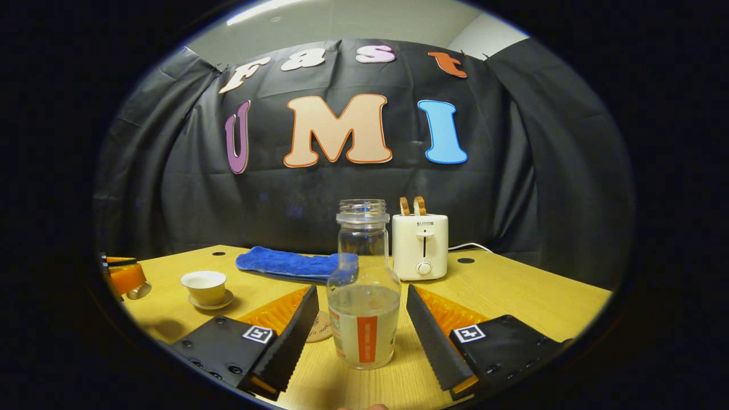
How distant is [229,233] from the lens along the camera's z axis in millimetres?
661

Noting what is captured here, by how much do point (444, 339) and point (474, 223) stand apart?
2.232ft

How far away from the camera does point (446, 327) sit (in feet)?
0.27

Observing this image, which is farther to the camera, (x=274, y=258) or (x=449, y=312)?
(x=274, y=258)

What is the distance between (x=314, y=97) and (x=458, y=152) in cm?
64.8

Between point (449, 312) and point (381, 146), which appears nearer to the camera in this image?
point (449, 312)

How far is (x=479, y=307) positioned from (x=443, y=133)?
66.9 cm

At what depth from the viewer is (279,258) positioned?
482 mm

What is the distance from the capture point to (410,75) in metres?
0.61

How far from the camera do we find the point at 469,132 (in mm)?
608

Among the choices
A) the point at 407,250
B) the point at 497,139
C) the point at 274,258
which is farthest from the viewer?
the point at 497,139

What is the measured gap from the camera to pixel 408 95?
616mm

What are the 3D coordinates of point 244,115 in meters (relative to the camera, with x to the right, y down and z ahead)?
(-0.472, -0.417, 0.504)

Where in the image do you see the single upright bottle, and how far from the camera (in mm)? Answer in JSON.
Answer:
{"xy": [363, 296], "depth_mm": 127}

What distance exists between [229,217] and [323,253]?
1.568 ft

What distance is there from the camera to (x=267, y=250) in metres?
0.56

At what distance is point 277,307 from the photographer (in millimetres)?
103

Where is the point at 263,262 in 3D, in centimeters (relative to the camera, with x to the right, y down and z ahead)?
(-28.8, 16.9, 43.8)
